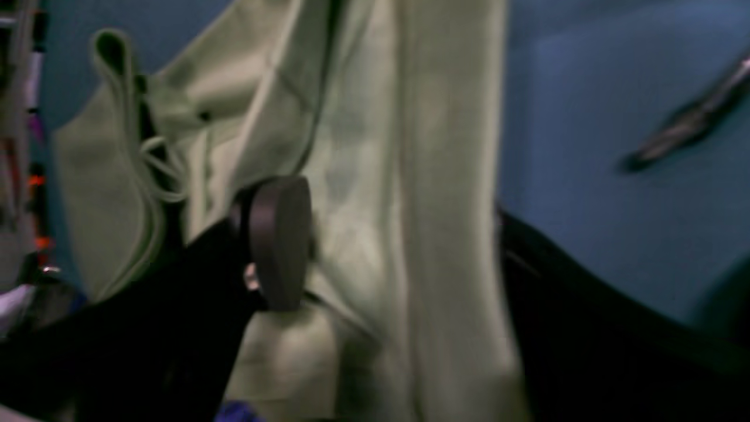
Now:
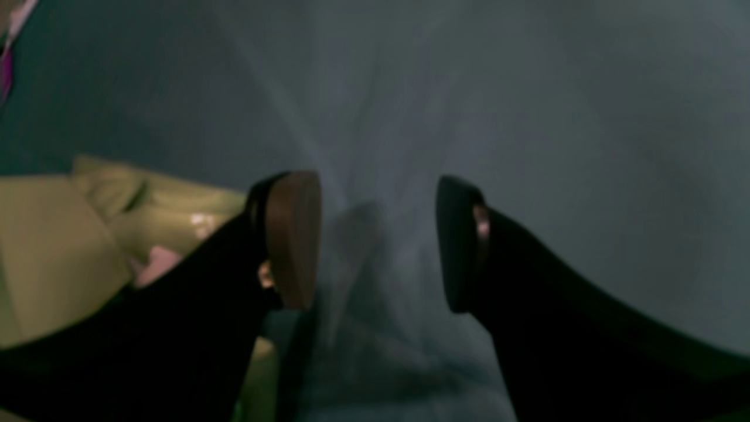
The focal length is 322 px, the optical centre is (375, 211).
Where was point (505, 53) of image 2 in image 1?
out of view
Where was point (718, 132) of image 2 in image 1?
out of view
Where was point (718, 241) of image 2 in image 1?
out of view
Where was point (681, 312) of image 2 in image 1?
out of view
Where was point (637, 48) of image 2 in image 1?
out of view
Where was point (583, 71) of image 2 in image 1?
out of view
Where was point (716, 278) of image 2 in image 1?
out of view
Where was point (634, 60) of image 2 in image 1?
out of view
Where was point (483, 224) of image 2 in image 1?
on the gripper
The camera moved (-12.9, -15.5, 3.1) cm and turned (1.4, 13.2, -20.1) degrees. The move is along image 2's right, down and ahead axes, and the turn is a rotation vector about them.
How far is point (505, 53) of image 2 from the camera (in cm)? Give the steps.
Same point in image 1: out of view, so can't triangulate
Depth ≈ 14.3 cm
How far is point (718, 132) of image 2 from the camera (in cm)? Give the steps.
Same point in image 1: out of view, so can't triangulate
Depth ≈ 11.3 cm
